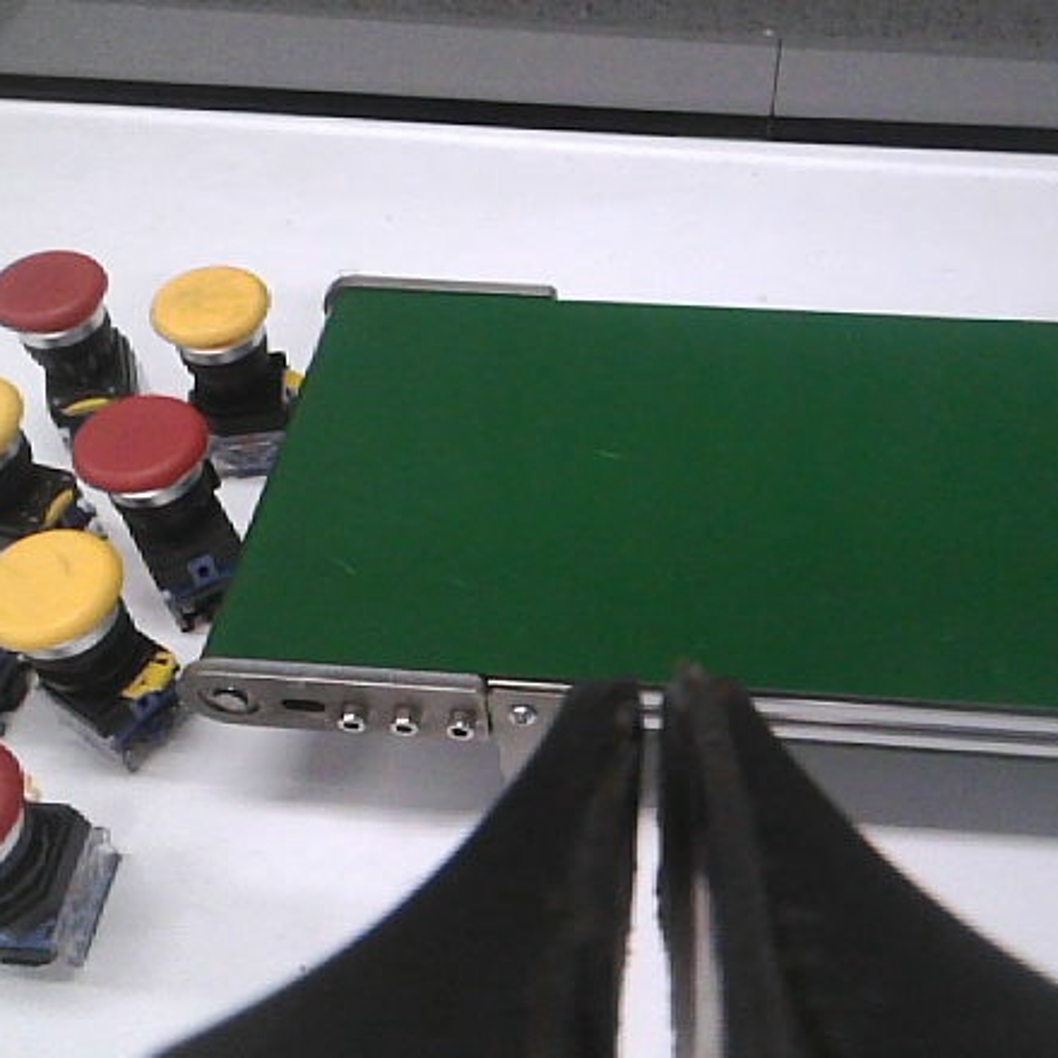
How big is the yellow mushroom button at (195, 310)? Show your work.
Actual size ≈ 3.7 cm
Endpoints: (152, 310), (268, 310)
Apparent size = 268 − 152 = 116 px
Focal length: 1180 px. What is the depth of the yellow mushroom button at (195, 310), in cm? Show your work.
Distance from the camera = focal length × actual size / apparent size = 1180 × 3.7 / 116 = 37.6 cm
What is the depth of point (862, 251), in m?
0.523
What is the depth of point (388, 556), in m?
0.331
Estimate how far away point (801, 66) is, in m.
0.550
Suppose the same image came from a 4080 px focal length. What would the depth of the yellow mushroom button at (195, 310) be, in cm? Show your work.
Distance from the camera = focal length × actual size / apparent size = 4080 × 3.7 / 116 = 130.1 cm
